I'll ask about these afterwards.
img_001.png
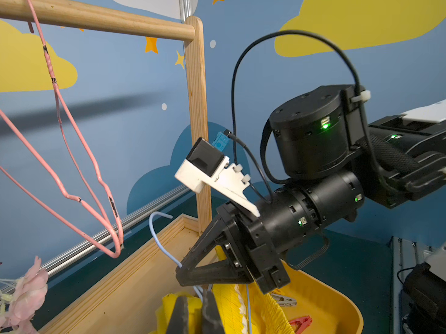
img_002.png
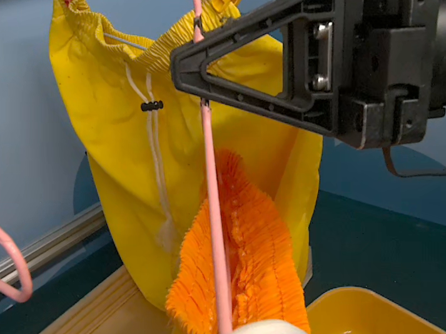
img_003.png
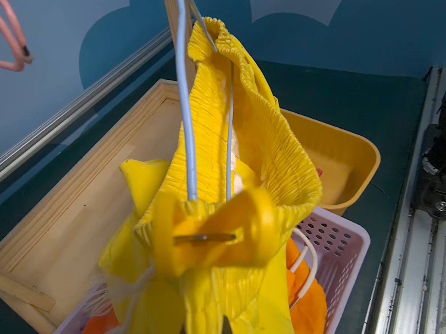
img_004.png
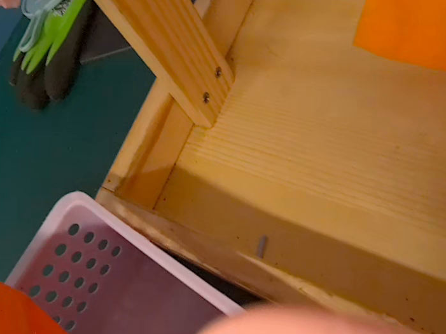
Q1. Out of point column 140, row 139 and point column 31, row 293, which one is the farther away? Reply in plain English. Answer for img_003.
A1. From the camera's viewpoint, the farther of point column 140, row 139 and point column 31, row 293 is point column 140, row 139.

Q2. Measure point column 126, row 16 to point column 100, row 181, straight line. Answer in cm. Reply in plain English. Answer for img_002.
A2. From point column 126, row 16 to point column 100, row 181 it is 29.2 cm.

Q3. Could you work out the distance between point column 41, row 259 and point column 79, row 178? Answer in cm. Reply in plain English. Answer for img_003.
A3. From point column 41, row 259 to point column 79, row 178 it is 15.6 cm.

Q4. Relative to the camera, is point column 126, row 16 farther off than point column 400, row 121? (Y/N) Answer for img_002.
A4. Y.

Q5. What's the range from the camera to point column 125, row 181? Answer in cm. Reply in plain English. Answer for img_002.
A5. Point column 125, row 181 is at a depth of 50.8 cm.

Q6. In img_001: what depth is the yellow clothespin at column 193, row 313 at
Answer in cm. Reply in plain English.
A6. Seen from the camera, the yellow clothespin at column 193, row 313 lies at a depth of 8.0 cm.

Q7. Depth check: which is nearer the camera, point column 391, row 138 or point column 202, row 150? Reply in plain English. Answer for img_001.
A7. The nearer to the camera, of point column 391, row 138 and point column 202, row 150, is point column 202, row 150.

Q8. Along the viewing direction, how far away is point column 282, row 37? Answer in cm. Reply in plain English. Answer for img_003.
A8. From where the picture was taken, point column 282, row 37 is about 75.3 cm away.

